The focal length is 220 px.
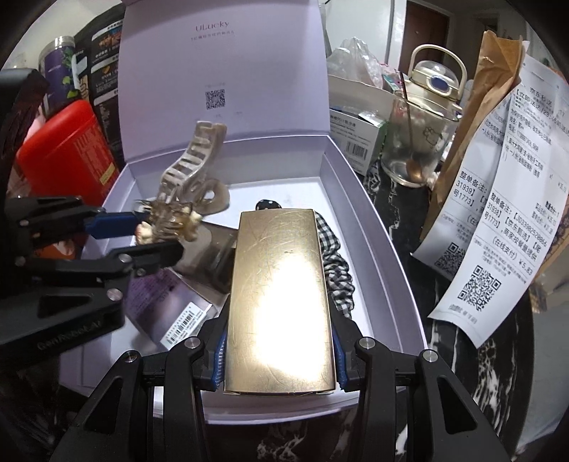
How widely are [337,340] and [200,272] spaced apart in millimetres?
109

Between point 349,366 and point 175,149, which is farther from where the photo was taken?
point 175,149

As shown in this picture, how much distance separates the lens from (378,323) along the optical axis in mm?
133

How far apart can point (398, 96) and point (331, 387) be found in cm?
29.9

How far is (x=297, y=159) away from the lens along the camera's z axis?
22.0 cm

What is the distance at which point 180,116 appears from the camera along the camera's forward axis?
0.174 metres

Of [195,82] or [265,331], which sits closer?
[265,331]

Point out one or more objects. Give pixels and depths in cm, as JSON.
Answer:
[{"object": "checked scrunchie", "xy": [334, 259], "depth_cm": 14.2}, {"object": "purple leaflet", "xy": [167, 306], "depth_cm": 13.8}, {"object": "open lilac gift box", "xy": [377, 227], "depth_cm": 13.7}, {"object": "long gold case", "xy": [281, 299], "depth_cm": 9.5}]

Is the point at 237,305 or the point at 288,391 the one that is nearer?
the point at 288,391

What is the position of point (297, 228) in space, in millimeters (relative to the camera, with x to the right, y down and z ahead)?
(9, -8, 119)

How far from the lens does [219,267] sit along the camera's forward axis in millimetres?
148

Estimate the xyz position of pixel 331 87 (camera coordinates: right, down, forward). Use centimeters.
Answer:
(6.2, -18.8, 21.1)

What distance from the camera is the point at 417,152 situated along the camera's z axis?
238 mm

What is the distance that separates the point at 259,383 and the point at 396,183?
27.2 centimetres

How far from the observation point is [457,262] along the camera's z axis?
0.135m

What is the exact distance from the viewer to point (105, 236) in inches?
4.59

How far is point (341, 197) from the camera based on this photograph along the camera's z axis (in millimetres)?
190

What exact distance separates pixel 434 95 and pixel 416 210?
0.595ft
